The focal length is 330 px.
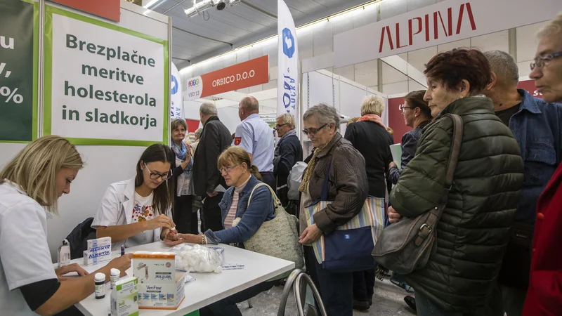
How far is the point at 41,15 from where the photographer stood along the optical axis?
1806 mm

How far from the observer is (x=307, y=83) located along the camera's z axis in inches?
168

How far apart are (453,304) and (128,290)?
104 cm

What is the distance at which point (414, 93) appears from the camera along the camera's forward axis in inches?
80.9

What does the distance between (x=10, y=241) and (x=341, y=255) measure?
53.0 inches

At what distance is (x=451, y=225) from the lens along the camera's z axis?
3.54 ft

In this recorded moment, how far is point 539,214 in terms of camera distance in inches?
34.3

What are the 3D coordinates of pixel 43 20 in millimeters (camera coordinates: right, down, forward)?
(-1326, -770, 1813)

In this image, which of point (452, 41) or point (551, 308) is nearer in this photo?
point (551, 308)

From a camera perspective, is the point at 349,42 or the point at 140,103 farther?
the point at 349,42

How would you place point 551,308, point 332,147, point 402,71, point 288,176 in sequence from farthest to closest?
point 402,71
point 288,176
point 332,147
point 551,308

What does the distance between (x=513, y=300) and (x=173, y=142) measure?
2.97m

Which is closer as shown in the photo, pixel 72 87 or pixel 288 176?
pixel 72 87

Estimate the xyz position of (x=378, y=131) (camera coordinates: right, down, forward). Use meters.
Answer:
(0.82, -0.22, 2.72)

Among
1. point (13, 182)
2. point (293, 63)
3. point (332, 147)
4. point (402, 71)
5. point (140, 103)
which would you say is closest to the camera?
point (13, 182)

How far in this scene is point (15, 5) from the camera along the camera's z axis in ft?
5.63

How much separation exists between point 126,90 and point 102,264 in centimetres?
117

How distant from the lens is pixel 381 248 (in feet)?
3.95

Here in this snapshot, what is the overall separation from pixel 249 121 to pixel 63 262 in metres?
1.98

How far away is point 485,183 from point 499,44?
7.91 m

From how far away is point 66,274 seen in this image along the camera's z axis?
138 cm

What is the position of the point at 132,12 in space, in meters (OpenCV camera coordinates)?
(-1.01, -0.99, 2.21)

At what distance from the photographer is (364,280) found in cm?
254
